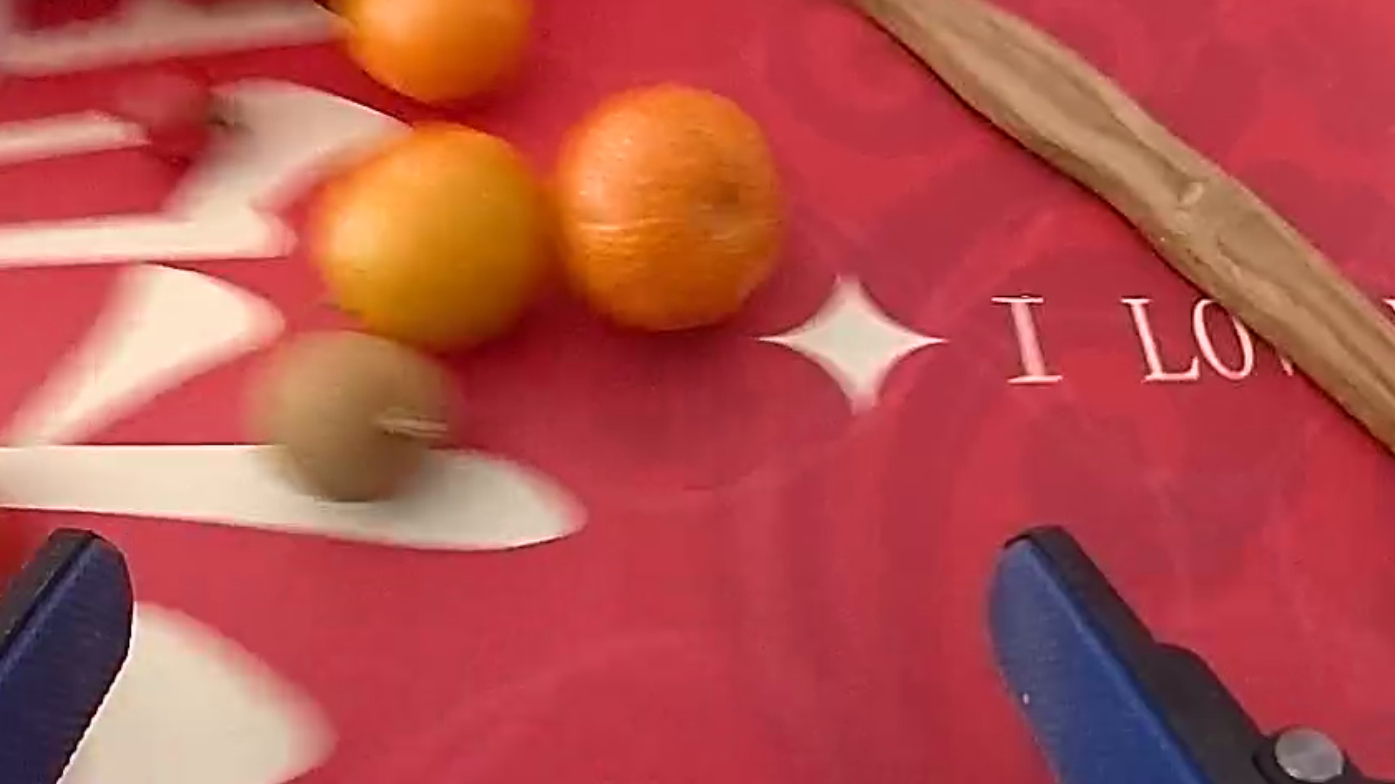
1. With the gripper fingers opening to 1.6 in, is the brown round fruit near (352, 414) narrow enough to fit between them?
Yes
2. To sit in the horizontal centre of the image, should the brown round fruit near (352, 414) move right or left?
Right
